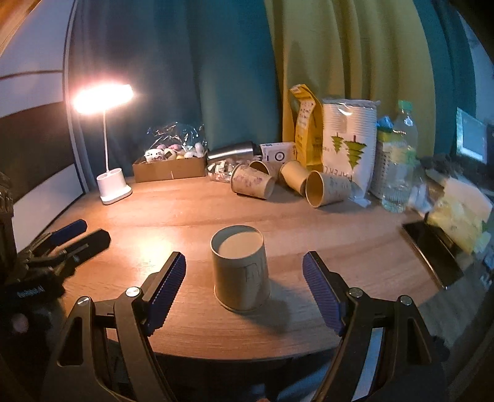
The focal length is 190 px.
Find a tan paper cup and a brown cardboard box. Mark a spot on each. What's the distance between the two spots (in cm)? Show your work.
Tan paper cup: pixel (242, 286), depth ≈ 18.0 cm
Brown cardboard box: pixel (191, 166), depth ≈ 57.5 cm
Offset across the image ≈ 26.0 cm
Depth offset = 57.5 - 18.0 = 39.5 cm
Distance = √(offset across the image² + depth offset²) = √(26.0² + 39.5²) = 47.3 cm
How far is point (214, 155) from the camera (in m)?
0.59
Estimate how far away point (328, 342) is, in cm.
14.9
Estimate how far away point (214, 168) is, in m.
0.53
